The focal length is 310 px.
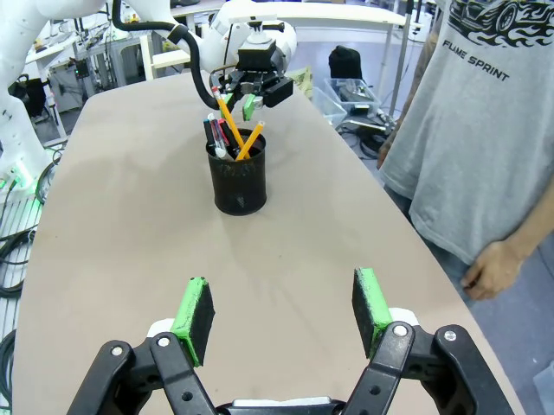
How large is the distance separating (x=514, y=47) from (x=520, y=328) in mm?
1532

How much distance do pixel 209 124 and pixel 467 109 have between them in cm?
39.1

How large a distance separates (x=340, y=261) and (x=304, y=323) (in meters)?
0.101

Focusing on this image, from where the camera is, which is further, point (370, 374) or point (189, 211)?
point (189, 211)

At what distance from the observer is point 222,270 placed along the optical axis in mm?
385

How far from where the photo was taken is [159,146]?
22.85 inches

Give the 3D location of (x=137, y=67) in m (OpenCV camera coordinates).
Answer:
(-1.172, -1.228, 2.245)

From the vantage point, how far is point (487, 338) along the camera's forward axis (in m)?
1.185

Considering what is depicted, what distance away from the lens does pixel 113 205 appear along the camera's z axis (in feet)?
1.523

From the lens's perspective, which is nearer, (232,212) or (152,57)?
(232,212)

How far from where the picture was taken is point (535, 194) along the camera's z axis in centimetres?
35.2

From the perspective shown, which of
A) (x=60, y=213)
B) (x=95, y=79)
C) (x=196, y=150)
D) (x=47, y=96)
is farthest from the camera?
(x=95, y=79)

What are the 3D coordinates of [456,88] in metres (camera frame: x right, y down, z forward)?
(0.286, -0.201, 0.417)

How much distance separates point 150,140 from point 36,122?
297.2cm

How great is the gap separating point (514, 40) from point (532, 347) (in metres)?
1.572

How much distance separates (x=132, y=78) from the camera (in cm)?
223.8

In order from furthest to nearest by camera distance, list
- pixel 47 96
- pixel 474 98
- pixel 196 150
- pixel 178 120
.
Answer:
pixel 47 96
pixel 178 120
pixel 196 150
pixel 474 98

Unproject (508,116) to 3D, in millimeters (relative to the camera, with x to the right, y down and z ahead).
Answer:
(328, -140, 345)

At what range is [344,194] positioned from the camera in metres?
0.484

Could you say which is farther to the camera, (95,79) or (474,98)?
(95,79)

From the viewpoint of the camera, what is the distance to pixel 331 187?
1.630 ft

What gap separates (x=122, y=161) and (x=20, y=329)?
14.31 inches

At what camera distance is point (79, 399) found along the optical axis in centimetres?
6.6
